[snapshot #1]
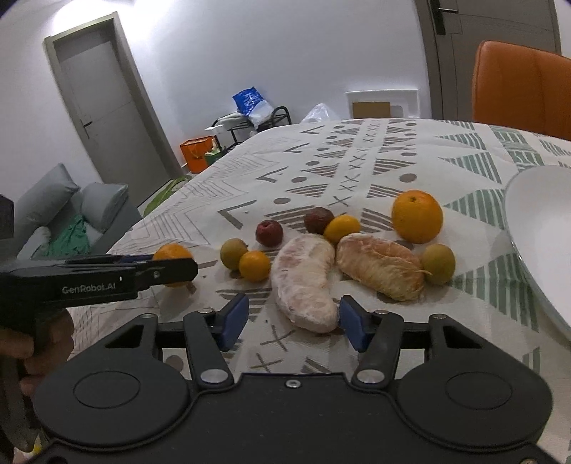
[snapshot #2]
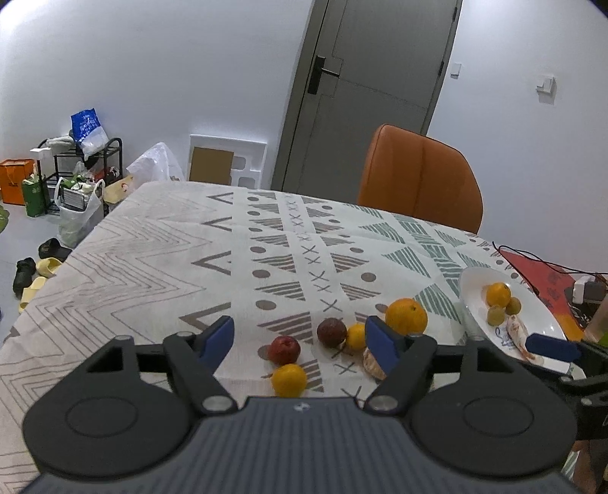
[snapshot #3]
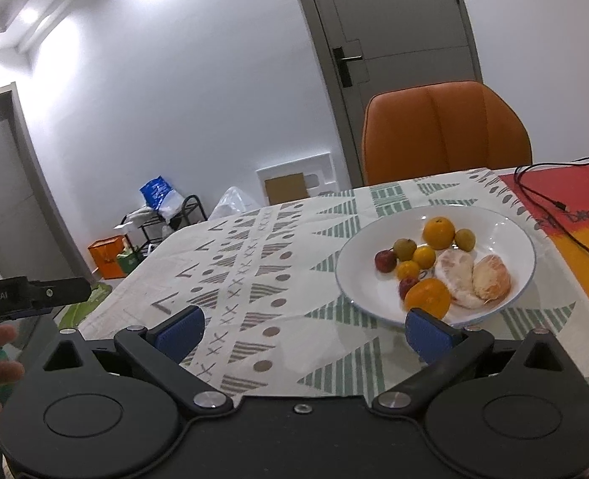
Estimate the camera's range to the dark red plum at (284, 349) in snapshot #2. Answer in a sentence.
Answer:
The z-distance from the camera to the dark red plum at (284, 349) in snapshot #2 is 20.3cm.
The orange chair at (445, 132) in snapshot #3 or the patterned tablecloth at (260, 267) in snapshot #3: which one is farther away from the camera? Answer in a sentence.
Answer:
Comparing the patterned tablecloth at (260, 267) in snapshot #3 and the orange chair at (445, 132) in snapshot #3, the more distant object is the orange chair.
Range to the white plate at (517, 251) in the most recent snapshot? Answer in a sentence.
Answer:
The white plate at (517, 251) in the most recent snapshot appears at a camera distance of 25.5cm.
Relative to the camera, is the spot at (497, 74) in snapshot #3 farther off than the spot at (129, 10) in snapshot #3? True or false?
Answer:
False
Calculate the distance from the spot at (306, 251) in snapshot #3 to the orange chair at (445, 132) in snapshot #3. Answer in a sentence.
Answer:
The spot at (306, 251) in snapshot #3 and the orange chair at (445, 132) in snapshot #3 are 58.5cm apart.
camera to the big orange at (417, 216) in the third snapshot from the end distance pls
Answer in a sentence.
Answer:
The big orange at (417, 216) in the third snapshot from the end is at a depth of 17.8cm.
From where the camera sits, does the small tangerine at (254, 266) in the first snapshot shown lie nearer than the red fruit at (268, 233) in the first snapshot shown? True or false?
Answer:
True
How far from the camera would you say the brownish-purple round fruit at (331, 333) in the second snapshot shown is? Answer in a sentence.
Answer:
The estimated depth of the brownish-purple round fruit at (331, 333) in the second snapshot shown from the camera is 22.6cm.
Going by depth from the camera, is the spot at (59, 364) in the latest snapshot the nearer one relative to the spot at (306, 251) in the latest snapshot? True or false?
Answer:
True
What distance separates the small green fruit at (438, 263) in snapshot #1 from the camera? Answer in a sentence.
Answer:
From the look of it, the small green fruit at (438, 263) in snapshot #1 is 15.3cm from the camera.
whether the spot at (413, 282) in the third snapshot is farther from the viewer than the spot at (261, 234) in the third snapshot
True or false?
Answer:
False
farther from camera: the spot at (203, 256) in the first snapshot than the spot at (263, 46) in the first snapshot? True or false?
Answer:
False
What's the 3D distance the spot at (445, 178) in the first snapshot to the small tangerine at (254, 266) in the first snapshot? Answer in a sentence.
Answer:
The Euclidean distance from the spot at (445, 178) in the first snapshot to the small tangerine at (254, 266) in the first snapshot measures 20.3cm.
